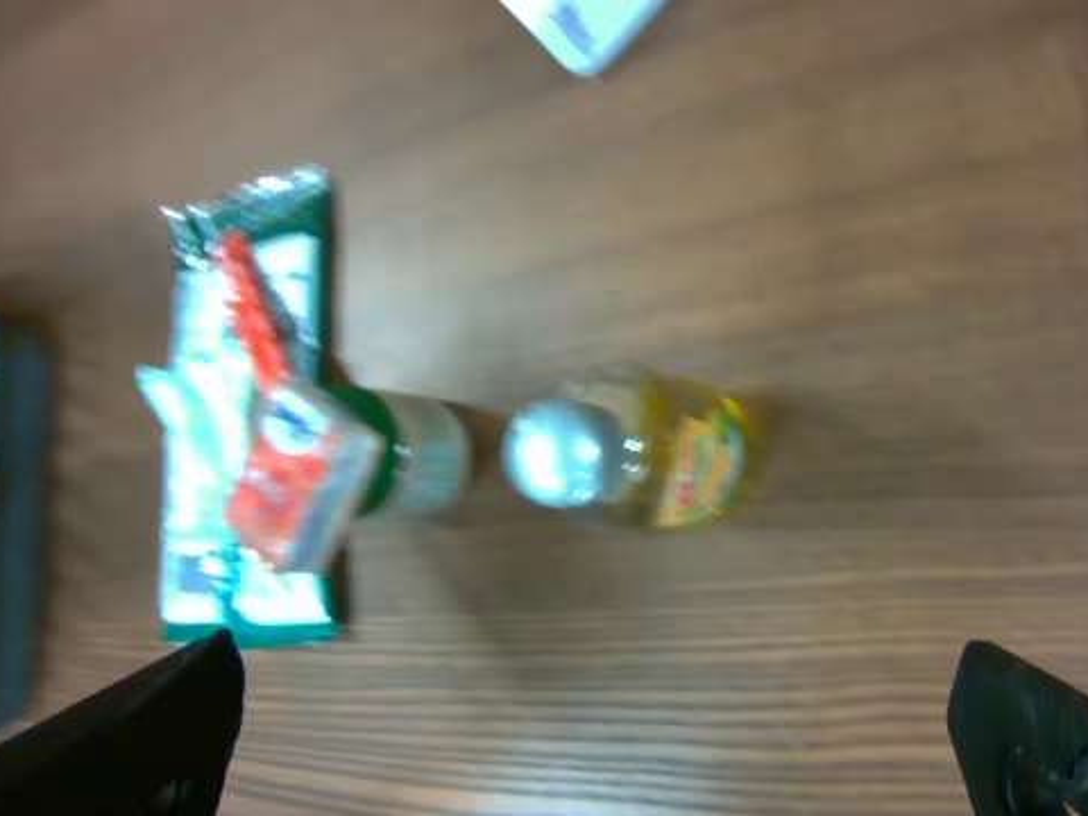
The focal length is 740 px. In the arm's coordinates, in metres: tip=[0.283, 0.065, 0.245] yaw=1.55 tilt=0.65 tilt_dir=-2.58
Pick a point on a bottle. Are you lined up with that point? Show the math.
Bottle: at (626, 452)
Going straight down, the gripper lands at: (821, 538)
Error right in the picture: about -0.039 m
Error up in the picture: about 0.034 m
Picture right, in the arm's axes = (cos(yaw), sin(yaw)) = (cos(1.55), sin(1.55)) = (0.021, 1.000)
Picture up, in the arm's axes = (-sin(yaw), cos(yaw)) = (-1.000, 0.021)
Move = error right * picture right + error up * picture up = -0.039 * (0.021, 1.000) + 0.034 * (-1.000, 0.021) = (-0.035, -0.038) m
Goal = tip + move = (0.283, 0.065) + (-0.035, -0.038) = (0.248, 0.027) m
Length of the move = sqrt((-0.035)^2 + (-0.038)^2) = 0.052 m
Lined up (within 0.02 m)? 0.052 >= 0.02, so no
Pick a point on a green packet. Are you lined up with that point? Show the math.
Green packet: at (223, 592)
Going straight down, the gripper lands at: (821, 538)
Error right in the picture: about -0.361 m
Error up in the picture: about -0.045 m
Picture right, in the arm's axes = (cos(yaw), sin(yaw)) = (cos(1.55), sin(1.55)) = (0.021, 1.000)
Picture up, in the arm's axes = (-sin(yaw), cos(yaw)) = (-1.000, 0.021)
Move = error right * picture right + error up * picture up = -0.361 * (0.021, 1.000) + (-0.045) * (-1.000, 0.021) = (0.037, -0.362) m
Goal = tip + move = (0.283, 0.065) + (0.037, -0.362) = (0.320, -0.297) m
Length of the move = sqrt(0.037^2 + (-0.362)^2) = 0.364 m
Lined up (within 0.02 m)? 0.364 >= 0.02, so no
